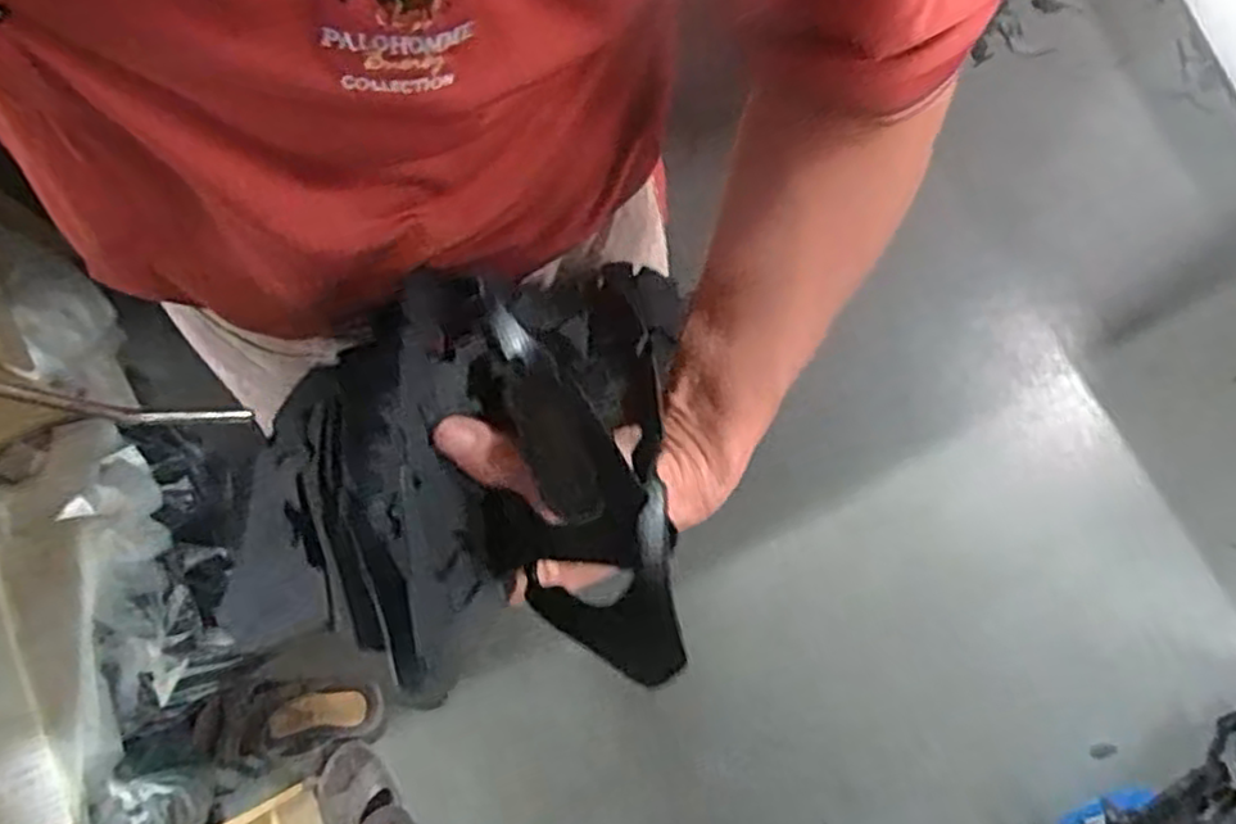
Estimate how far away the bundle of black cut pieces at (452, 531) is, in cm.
33.4
